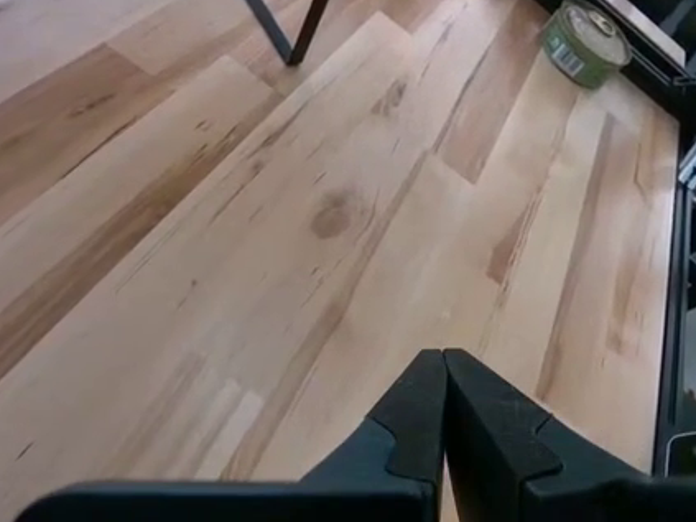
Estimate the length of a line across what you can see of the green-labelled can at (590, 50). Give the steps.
True size ≈ 8.2 cm
Edges: (553, 13), (613, 73)
Size in the image = √((613 - 553)² + (73 - 13)²) = 85 px
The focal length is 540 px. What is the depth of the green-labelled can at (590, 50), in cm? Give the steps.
Depth = focal length · true size / size in the image = 540 · 8.2 / 85 = 52.1 cm
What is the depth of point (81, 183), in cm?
24.3
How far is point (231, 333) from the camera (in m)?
0.245
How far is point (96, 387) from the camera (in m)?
0.209
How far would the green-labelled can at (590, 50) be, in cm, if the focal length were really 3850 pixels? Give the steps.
Depth = focal length · true size / size in the image = 3850 · 8.2 / 85 = 371.4 cm
